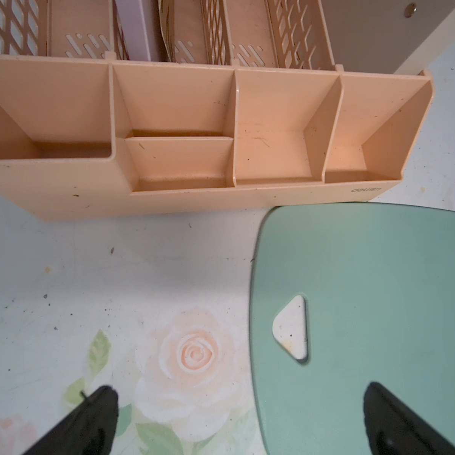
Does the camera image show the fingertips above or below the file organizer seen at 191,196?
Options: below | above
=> below
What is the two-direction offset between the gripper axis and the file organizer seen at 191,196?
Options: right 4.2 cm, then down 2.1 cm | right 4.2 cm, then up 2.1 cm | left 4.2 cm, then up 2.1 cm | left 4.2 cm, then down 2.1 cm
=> left 4.2 cm, then up 2.1 cm
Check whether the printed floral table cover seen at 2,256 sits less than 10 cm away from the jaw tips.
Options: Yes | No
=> No
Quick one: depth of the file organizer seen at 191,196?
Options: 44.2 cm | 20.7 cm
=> 20.7 cm
